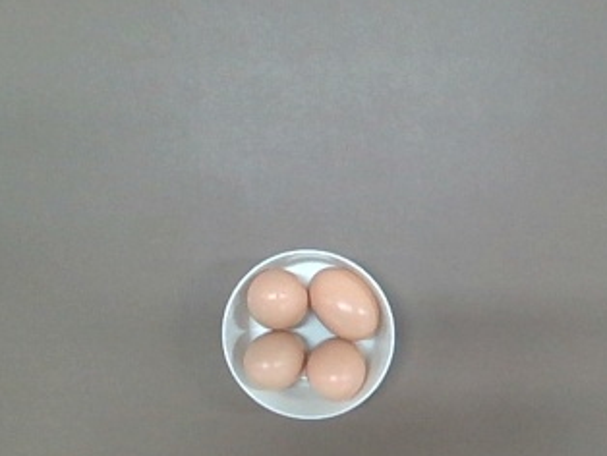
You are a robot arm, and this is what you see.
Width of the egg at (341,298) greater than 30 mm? Yes.
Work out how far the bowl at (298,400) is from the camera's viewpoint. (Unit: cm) 53.0 cm.
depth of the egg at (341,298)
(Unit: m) 0.514 m.
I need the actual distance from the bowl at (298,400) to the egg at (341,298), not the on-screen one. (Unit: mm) 80 mm.
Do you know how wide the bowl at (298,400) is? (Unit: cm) 12.0 cm.
